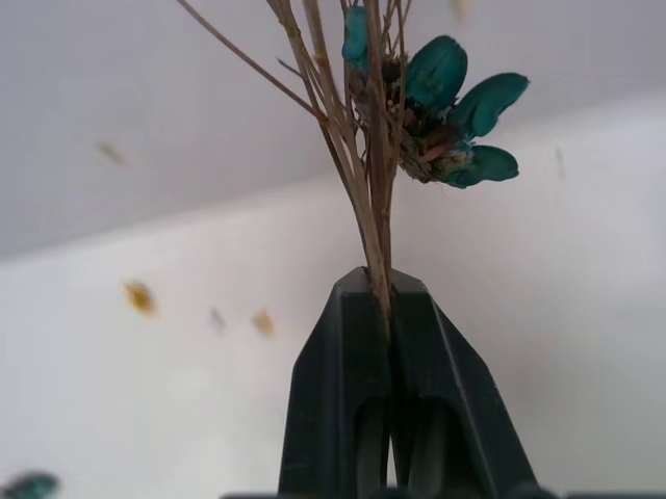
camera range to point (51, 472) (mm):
166
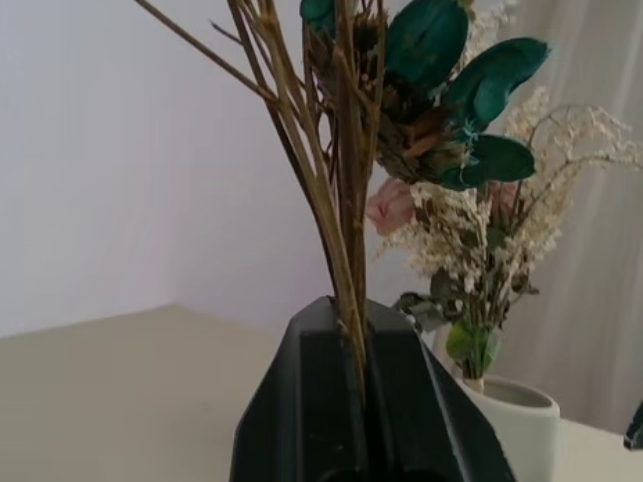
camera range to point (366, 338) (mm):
76
